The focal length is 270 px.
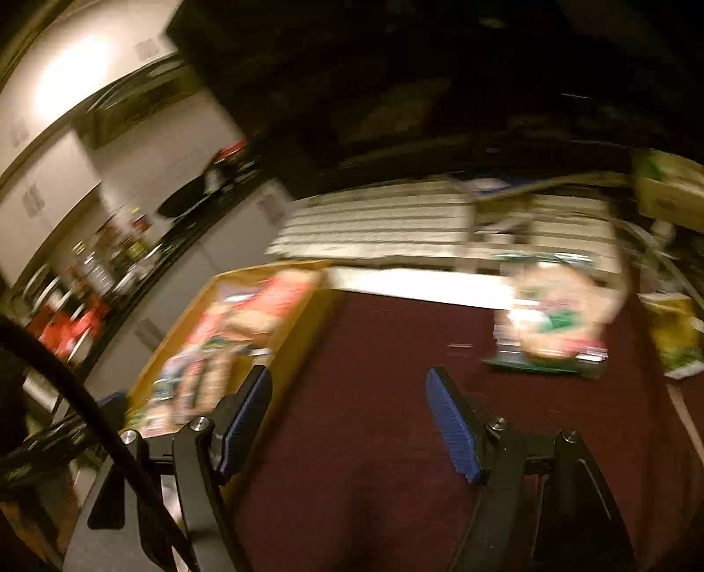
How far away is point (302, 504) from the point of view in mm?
140

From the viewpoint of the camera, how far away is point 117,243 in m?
0.894

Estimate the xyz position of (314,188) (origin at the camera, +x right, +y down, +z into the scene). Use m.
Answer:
(-0.054, -0.171, 0.403)

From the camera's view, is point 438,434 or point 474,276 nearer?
point 438,434

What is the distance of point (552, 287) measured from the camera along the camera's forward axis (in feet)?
0.467

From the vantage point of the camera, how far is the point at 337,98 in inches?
10.16

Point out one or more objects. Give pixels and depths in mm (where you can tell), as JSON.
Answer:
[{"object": "red packet", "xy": [282, 299], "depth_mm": 237}, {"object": "green carton", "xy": [665, 189]}, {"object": "bare maroon bench", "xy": [379, 352], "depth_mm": 210}]

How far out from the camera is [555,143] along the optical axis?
178 millimetres

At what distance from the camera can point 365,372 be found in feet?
0.661

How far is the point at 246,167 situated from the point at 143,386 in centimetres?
129.5

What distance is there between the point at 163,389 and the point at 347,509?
0.229 m

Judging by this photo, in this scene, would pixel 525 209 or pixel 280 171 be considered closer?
pixel 525 209

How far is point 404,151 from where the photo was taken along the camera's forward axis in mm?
285

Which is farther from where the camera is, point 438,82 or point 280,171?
point 280,171

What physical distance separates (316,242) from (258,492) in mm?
277

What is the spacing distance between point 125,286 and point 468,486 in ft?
3.833

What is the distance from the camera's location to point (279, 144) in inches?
13.91

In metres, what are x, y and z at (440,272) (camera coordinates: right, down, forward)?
(0.082, -0.022, 0.233)
